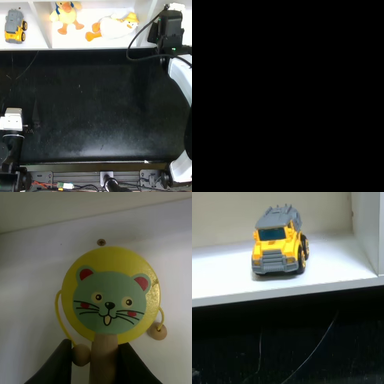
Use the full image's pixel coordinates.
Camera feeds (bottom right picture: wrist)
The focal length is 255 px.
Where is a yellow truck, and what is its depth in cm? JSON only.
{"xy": [280, 240], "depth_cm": 31.3}
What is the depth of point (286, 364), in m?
0.326
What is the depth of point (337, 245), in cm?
39.1
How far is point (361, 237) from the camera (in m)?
0.365
